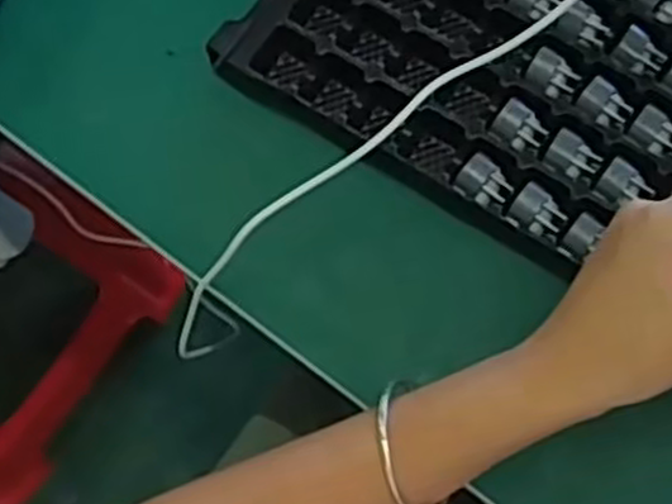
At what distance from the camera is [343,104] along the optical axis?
0.541m

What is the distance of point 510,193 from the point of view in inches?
20.09

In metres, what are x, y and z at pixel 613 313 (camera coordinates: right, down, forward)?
(0.115, 0.026, 0.391)

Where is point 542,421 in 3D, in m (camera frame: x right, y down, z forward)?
(0.088, 0.072, 0.407)

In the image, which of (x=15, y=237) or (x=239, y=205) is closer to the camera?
(x=239, y=205)

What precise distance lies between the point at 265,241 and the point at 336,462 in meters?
0.161

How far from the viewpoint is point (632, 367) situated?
39.2cm

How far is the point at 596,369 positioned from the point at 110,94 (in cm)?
33.0

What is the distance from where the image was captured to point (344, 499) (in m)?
0.412

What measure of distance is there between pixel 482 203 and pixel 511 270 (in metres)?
0.040

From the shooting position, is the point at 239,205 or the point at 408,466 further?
the point at 239,205

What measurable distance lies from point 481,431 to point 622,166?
0.182m

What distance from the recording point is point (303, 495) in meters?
0.413

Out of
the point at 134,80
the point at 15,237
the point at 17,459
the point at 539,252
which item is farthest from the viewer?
the point at 17,459

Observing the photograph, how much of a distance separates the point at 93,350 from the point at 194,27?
63.8cm

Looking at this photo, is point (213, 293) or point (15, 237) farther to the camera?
point (15, 237)

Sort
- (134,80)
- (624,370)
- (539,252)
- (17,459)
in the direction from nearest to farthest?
(624,370) → (539,252) → (134,80) → (17,459)

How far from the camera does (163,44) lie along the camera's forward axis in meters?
0.577

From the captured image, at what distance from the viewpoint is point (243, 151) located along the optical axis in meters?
0.548

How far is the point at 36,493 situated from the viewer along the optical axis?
47.92 inches

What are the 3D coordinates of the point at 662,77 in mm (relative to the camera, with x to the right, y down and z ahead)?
(184, -98, 525)

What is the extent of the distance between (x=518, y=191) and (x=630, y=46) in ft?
0.370

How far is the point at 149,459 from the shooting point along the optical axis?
125.5cm
